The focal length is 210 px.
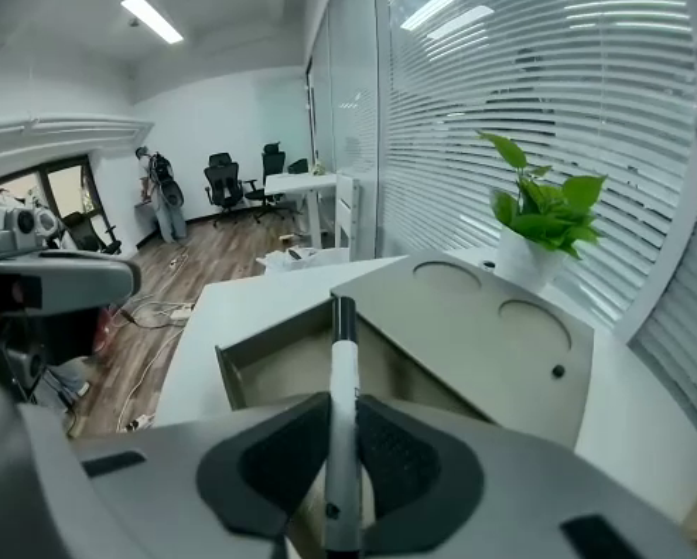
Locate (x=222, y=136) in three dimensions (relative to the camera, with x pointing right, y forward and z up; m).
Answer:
(-2.044, 2.850, 2.366)

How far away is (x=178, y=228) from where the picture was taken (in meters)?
2.774

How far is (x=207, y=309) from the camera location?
26.9 cm

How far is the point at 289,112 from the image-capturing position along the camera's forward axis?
2964 millimetres

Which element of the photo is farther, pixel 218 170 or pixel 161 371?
pixel 218 170

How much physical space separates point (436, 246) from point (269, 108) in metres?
3.767

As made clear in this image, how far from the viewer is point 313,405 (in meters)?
0.089

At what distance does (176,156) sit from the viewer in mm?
2726

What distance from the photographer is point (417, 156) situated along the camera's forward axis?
70.3 centimetres

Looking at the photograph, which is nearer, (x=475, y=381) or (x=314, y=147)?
(x=475, y=381)

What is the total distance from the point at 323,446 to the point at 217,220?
13.395ft

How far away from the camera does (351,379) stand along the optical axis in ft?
0.365

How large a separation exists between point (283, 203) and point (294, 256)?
2.846 m

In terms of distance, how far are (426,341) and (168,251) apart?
11.511 feet

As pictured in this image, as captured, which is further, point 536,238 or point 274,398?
point 536,238

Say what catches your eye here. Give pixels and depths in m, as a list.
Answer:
- drawer (266, 365): 0.192 m
- white barrel (345, 355): 0.120 m
- box (502, 344): 0.149 m

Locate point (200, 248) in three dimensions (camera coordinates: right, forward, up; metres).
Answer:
(-1.939, 2.456, 0.430)

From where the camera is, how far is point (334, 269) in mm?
351
